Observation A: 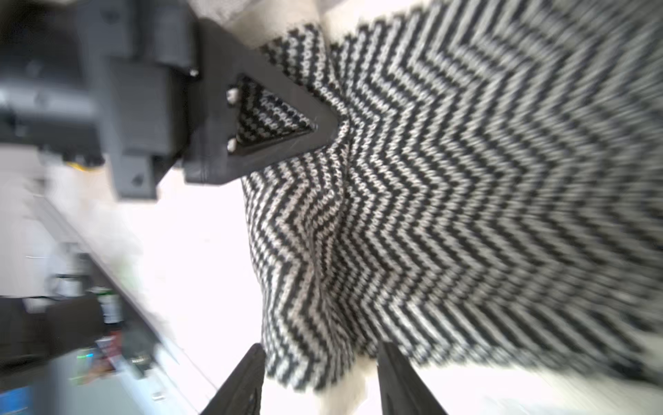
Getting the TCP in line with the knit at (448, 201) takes 2.7 inches to the right and 1.4 inches up.
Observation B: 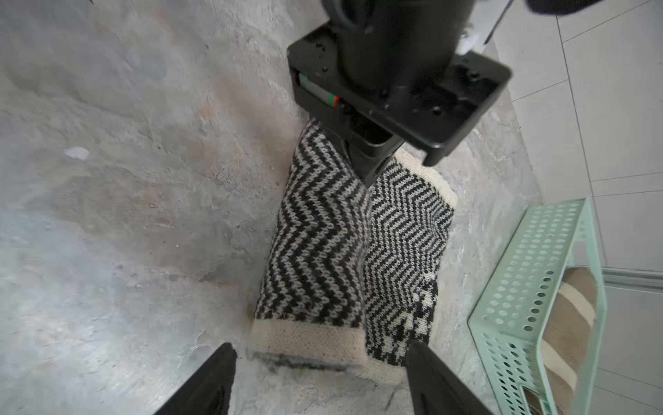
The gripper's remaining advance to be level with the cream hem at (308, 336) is 0.8 inches.
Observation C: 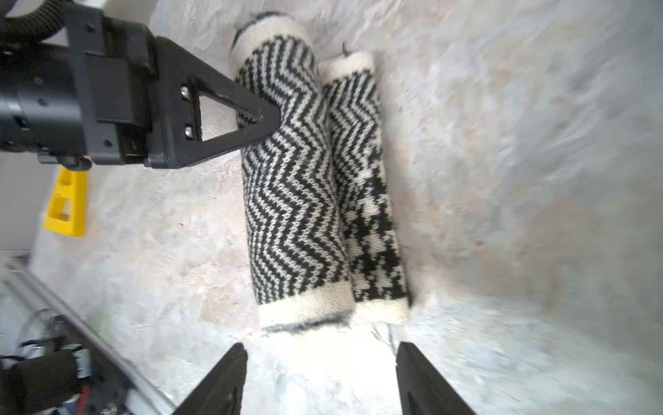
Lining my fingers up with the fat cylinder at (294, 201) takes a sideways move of 1.0 inches to the left.
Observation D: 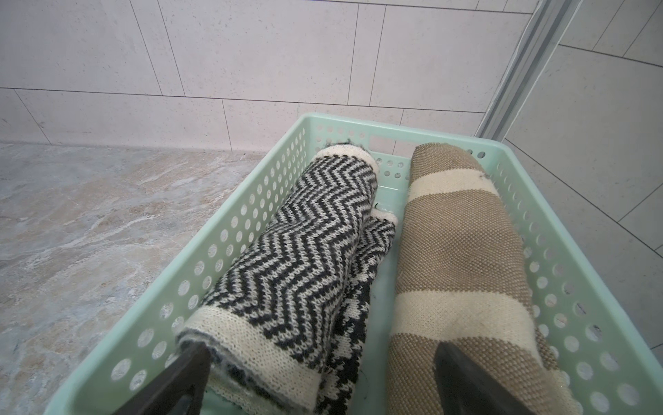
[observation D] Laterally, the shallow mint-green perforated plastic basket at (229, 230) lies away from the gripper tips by 2.8 inches to the left.
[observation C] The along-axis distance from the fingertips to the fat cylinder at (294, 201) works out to 3.7 inches.
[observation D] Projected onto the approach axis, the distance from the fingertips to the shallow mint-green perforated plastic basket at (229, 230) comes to 3.4 inches.
